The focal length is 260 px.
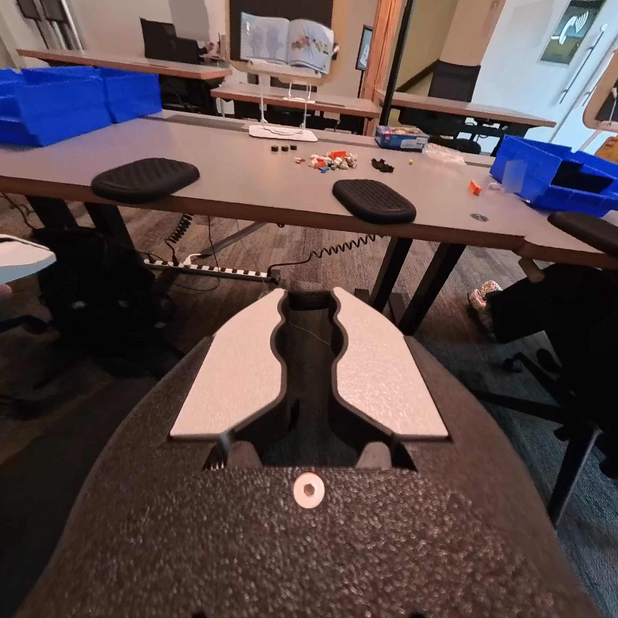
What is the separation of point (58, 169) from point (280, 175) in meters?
0.43

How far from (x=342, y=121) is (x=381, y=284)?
1.57 meters

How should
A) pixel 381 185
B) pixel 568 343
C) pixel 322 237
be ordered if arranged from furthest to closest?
pixel 322 237, pixel 568 343, pixel 381 185

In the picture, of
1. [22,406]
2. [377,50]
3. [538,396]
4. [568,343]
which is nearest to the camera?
[568,343]

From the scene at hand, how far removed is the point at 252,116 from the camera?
6.621 ft

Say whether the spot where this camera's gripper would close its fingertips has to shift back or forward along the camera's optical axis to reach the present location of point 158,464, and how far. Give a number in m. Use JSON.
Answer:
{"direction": "back", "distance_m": 0.087}

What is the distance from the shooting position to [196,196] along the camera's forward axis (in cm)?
46.9

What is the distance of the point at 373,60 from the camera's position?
241.4cm

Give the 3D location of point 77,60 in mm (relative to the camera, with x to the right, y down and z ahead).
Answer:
(-1535, -1648, 1721)

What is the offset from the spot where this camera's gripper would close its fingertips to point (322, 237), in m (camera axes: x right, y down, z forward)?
(0.098, -0.505, 1.708)

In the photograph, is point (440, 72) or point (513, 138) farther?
point (440, 72)

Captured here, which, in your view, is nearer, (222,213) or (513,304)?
(222,213)

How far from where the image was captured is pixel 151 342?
105.6 centimetres

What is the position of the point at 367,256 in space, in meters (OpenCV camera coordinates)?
(0.391, -0.350, 1.726)

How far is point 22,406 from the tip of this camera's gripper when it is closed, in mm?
1203

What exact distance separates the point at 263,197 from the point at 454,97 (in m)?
3.11

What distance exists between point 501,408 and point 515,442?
0.422 feet

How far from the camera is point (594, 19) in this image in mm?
3442

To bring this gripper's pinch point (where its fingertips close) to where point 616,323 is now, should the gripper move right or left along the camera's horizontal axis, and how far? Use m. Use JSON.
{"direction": "right", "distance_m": 0.627}

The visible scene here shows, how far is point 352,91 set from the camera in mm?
4206

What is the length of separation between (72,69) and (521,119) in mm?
2516

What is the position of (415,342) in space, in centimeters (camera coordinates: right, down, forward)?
(3.8, 1.2, 9.3)

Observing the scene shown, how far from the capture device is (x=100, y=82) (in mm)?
689

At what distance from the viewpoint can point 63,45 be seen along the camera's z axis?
3.73 metres

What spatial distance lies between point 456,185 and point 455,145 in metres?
2.28

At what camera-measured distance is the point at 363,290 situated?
1.42 m

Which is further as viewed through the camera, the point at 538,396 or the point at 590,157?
the point at 538,396
